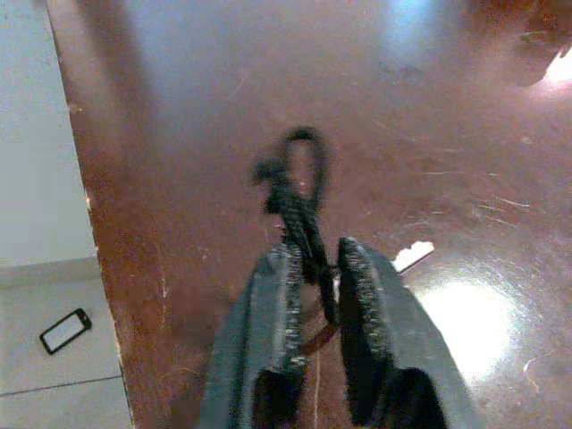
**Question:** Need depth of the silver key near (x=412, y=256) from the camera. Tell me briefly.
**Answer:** 6.2 inches from the camera.

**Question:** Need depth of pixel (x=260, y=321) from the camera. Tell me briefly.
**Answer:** 3.0 inches from the camera.

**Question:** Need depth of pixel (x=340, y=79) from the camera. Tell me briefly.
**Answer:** 10.0 inches from the camera.

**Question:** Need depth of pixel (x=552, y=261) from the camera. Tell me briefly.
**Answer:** 6.1 inches from the camera.

